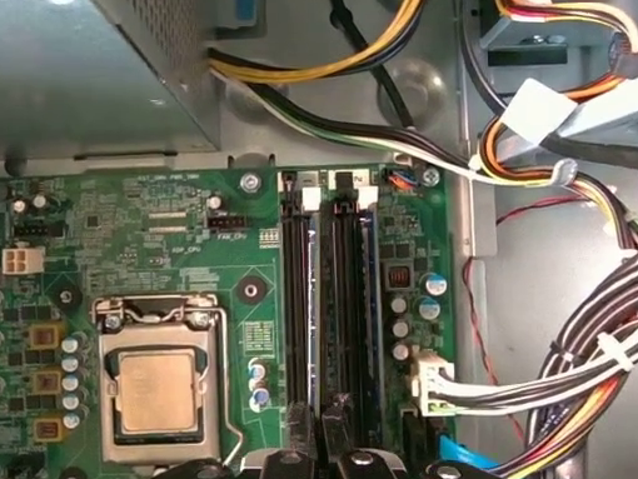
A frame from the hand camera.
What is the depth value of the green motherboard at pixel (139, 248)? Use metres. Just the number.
0.197

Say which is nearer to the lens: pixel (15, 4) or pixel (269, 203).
pixel (15, 4)

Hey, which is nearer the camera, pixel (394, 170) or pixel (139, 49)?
pixel (139, 49)

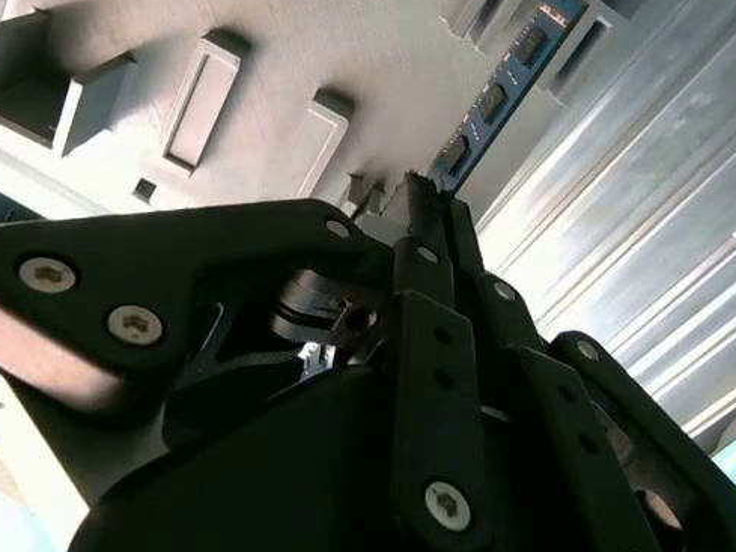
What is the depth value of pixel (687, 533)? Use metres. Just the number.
0.096

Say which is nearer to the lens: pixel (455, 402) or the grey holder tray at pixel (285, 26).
pixel (455, 402)

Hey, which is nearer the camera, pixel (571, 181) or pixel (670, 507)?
pixel (670, 507)

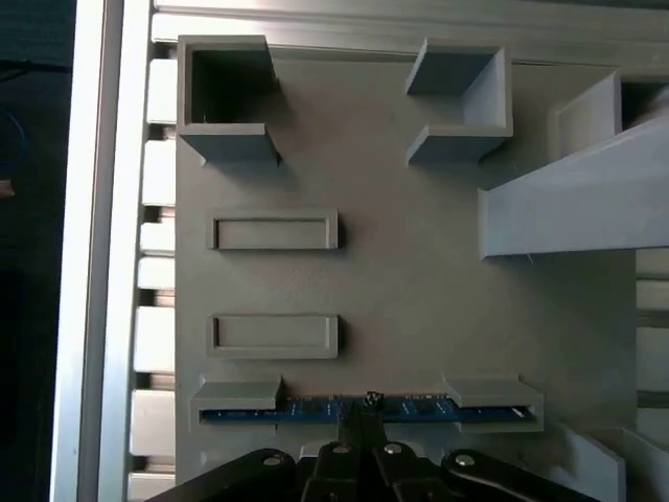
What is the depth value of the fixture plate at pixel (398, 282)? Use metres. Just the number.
0.192

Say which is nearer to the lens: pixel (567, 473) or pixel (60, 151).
pixel (567, 473)

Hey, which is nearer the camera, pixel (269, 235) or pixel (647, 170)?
pixel (647, 170)

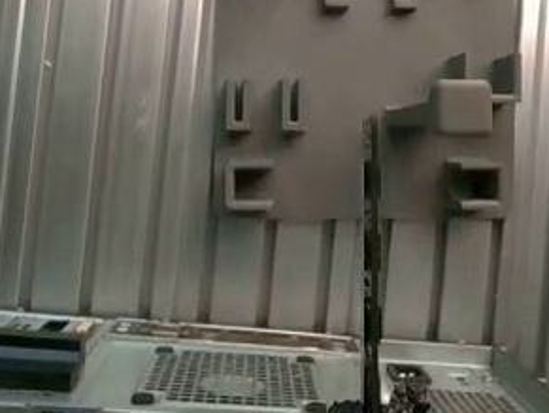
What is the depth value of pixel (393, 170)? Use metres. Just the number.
0.509

